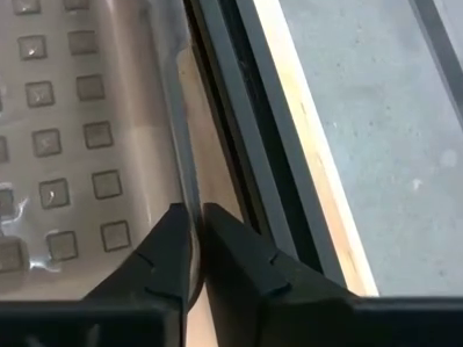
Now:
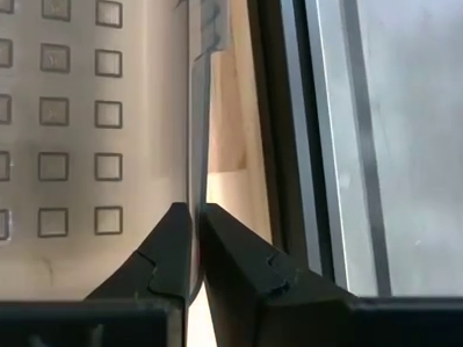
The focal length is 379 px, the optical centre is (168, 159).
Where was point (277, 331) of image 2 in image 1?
on the gripper
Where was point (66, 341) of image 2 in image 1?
on the gripper
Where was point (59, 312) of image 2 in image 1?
on the gripper
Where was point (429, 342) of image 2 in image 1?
on the gripper
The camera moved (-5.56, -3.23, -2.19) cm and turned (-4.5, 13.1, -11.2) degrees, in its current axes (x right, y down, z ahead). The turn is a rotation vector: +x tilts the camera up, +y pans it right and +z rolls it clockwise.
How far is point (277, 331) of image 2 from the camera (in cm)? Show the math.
Match in image 1: it moves with the camera, so can't triangulate
Depth ≈ 5.5 cm
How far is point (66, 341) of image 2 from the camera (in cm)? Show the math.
Match in image 1: it moves with the camera, so can't triangulate
Depth ≈ 3.4 cm
